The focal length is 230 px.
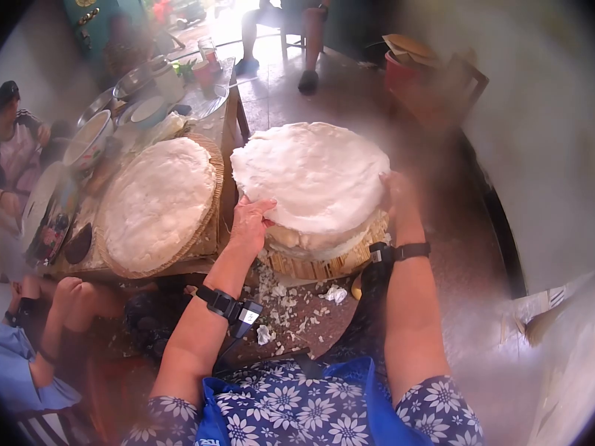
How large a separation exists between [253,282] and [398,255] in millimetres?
613

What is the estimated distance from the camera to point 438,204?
93.0 centimetres

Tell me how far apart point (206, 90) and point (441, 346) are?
972 millimetres

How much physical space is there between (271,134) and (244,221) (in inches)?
11.10

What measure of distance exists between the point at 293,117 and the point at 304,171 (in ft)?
3.024

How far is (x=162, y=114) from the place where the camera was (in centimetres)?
57.3

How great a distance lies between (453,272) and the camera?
0.826m

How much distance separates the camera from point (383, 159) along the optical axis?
0.497 meters

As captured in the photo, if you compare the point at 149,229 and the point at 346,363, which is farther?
the point at 149,229

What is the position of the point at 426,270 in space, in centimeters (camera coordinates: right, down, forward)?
(20.7, 7.7, 32.0)

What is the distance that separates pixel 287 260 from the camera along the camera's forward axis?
23.95 inches

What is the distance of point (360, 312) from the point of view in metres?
0.428

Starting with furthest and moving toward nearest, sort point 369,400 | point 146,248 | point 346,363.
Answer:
point 146,248, point 346,363, point 369,400

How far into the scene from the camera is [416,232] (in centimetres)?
37.1

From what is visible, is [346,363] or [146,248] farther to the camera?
[146,248]

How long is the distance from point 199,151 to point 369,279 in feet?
1.612

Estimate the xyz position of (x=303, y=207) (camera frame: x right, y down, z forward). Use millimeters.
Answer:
(12, -31, 450)

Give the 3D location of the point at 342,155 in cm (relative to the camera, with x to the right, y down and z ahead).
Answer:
(11.2, -17.0, 54.8)

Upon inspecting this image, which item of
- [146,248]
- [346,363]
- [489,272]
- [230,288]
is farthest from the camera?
[489,272]

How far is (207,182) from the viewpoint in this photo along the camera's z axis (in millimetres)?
457

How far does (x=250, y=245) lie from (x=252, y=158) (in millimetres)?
198

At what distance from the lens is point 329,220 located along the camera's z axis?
445 mm
